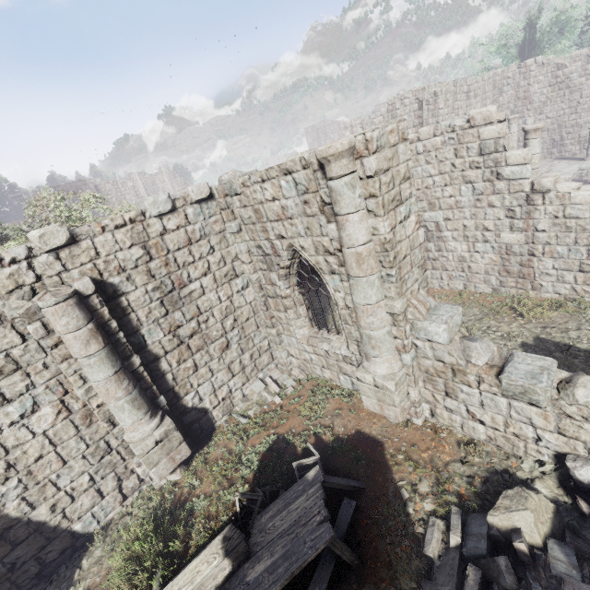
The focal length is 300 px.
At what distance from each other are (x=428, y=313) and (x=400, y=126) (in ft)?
11.6

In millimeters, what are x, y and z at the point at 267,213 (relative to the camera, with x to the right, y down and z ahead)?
(-687, -2061, 7453)

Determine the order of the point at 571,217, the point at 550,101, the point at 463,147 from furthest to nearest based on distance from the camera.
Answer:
the point at 550,101, the point at 463,147, the point at 571,217

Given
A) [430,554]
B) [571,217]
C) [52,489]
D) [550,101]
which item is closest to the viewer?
[430,554]

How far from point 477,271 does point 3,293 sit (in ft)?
44.5

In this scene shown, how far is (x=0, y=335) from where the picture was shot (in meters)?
5.61

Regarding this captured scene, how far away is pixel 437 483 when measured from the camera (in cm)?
585

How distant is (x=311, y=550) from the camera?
15.5 feet

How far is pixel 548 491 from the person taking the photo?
512cm

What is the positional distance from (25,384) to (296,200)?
6.75m

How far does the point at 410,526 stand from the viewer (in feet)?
17.6

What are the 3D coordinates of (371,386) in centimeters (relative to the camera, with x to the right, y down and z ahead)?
(176, 213, 684)

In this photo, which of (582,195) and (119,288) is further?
(582,195)

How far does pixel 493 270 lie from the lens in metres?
10.6

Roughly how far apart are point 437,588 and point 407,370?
3.46 meters

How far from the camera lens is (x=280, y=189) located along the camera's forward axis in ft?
22.0

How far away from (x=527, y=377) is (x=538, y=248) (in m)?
6.35

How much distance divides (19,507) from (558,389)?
1062 cm

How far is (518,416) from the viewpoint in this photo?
544 centimetres

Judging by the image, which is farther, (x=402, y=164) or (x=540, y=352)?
(x=540, y=352)

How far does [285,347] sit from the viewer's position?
33.6 ft

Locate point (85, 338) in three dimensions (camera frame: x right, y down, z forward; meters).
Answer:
(-4.29, 0.90, 6.04)

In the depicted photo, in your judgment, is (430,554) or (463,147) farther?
(463,147)
